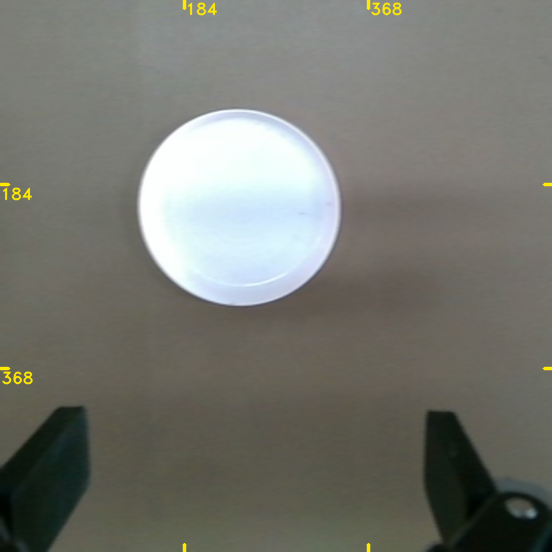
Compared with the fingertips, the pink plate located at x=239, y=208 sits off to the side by 43 millimeters left.
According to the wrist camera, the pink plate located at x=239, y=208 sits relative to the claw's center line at 21 millimeters up.
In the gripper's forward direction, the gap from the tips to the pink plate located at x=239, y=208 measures 389 millimeters.
